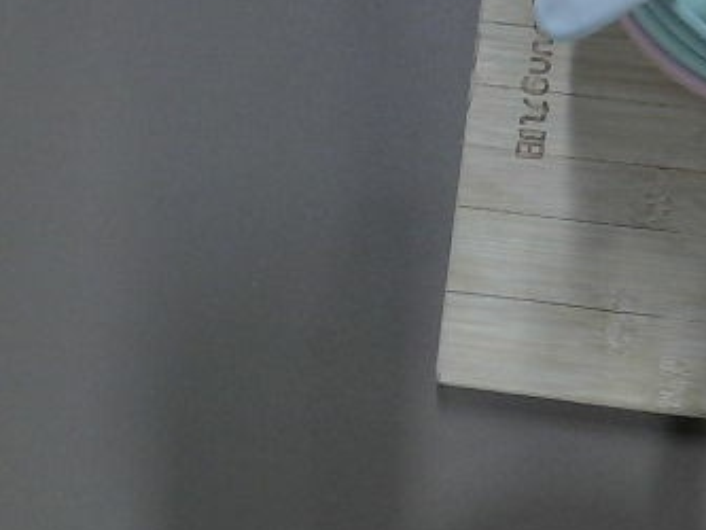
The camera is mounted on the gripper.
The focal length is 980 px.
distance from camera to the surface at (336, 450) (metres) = 0.37
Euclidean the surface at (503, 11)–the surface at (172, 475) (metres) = 0.21
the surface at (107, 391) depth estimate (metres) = 0.38
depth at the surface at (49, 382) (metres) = 0.39
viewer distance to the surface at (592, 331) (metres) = 0.35
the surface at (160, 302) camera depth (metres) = 0.38
